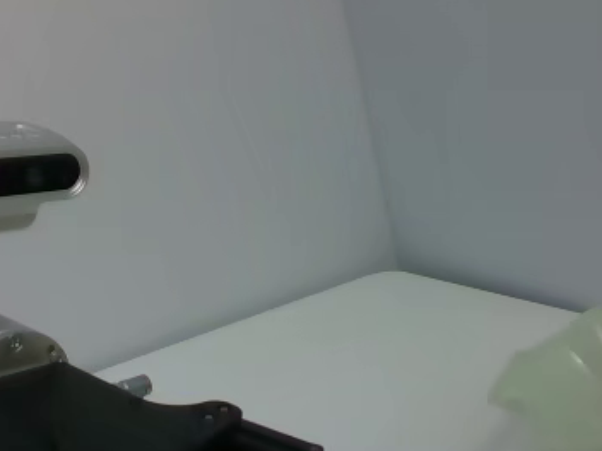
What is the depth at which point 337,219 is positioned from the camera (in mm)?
970

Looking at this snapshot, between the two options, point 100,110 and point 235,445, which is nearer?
point 235,445

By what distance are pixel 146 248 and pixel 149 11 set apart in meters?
0.198

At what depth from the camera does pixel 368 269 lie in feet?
3.256

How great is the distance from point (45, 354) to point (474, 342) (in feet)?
1.282

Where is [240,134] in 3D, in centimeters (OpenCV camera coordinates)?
(-5.3, -8.0, 91.4)

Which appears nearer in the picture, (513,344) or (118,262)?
(513,344)

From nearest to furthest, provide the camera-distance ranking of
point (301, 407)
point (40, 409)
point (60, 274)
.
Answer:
point (40, 409)
point (301, 407)
point (60, 274)

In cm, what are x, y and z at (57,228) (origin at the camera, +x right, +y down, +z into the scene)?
(-20.0, 0.2, 84.8)

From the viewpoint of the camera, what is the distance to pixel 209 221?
0.911m

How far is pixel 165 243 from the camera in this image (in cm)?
89.4

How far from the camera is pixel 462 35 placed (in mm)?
797

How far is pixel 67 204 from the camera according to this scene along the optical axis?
84.9 centimetres

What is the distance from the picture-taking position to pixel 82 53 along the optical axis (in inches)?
33.18

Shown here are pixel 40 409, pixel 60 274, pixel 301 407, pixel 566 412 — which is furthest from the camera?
pixel 60 274

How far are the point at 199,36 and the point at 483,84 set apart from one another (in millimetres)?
249

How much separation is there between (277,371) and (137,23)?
1.024 ft

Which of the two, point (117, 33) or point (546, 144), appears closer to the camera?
point (546, 144)

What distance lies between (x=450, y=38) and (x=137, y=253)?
31.3 cm

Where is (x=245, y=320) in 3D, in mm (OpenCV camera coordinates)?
(-50, 86, 929)

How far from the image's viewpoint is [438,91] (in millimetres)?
850

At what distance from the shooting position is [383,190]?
3.228ft

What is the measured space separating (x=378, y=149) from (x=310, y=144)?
67 millimetres
